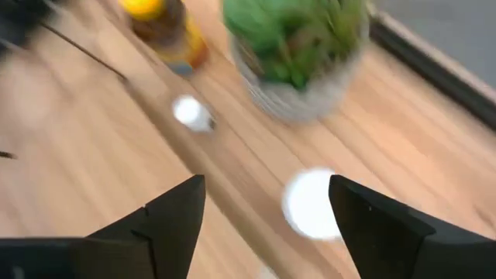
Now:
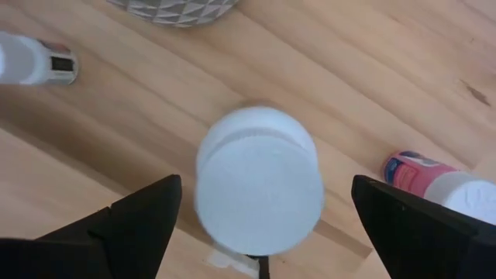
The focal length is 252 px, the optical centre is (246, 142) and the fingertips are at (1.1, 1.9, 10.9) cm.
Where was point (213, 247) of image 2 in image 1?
[264, 263]
